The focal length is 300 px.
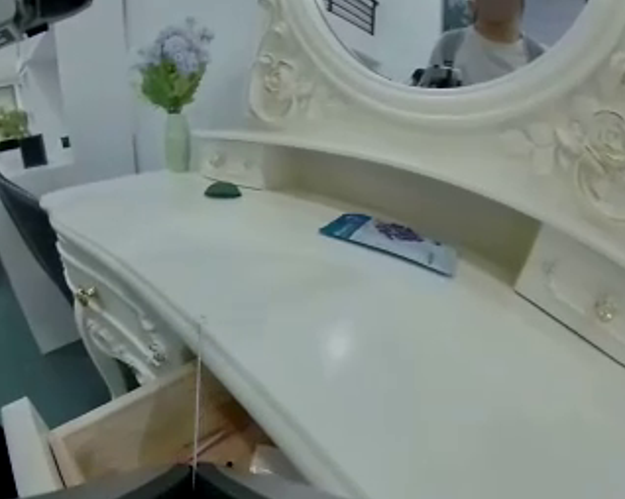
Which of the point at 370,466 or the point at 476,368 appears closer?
the point at 370,466

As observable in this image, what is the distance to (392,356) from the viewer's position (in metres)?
0.181

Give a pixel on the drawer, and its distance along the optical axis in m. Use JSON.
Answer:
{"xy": [89, 437], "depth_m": 0.135}

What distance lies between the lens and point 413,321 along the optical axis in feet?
0.732

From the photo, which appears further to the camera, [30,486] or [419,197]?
[419,197]

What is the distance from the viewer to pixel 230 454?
0.205 m

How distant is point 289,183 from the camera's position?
557mm

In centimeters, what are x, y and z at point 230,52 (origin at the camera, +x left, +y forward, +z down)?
(15.0, 63.1, -45.5)

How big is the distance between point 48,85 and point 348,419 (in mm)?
1832

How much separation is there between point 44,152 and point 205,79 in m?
0.740

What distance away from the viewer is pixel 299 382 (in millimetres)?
145

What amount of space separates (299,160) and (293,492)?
0.531m

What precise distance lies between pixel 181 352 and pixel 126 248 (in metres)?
0.119

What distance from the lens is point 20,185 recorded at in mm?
694

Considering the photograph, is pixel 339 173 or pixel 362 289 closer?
pixel 362 289

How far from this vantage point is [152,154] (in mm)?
955

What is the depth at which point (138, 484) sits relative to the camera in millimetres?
59

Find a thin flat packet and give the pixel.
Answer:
(197,411)

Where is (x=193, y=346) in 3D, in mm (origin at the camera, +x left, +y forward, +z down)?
(71, 165, 59)
